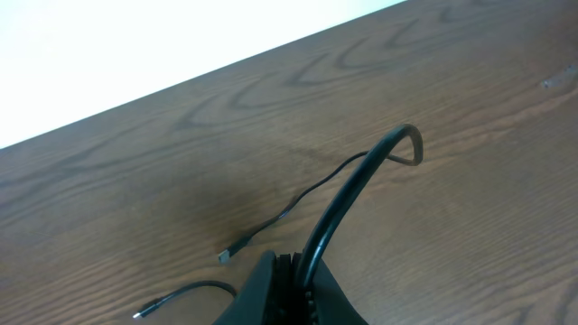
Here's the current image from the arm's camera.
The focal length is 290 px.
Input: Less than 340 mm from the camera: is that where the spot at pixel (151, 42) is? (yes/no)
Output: no
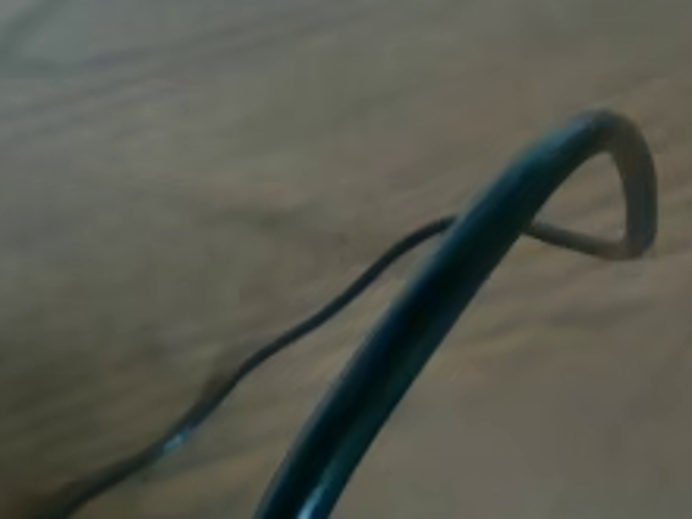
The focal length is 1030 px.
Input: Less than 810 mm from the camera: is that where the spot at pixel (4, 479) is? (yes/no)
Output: yes
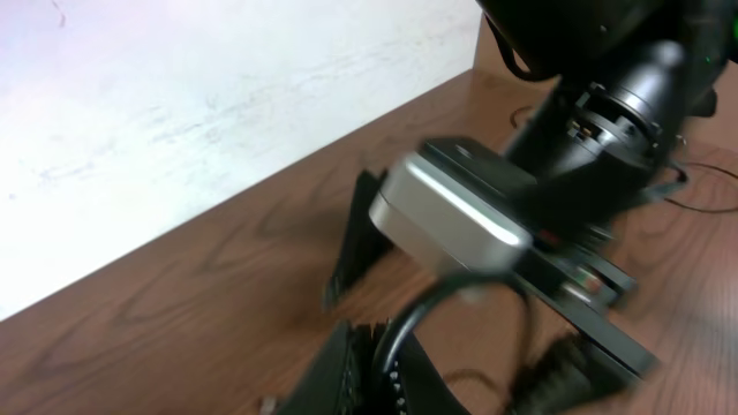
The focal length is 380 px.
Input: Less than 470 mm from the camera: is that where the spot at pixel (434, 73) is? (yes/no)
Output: no
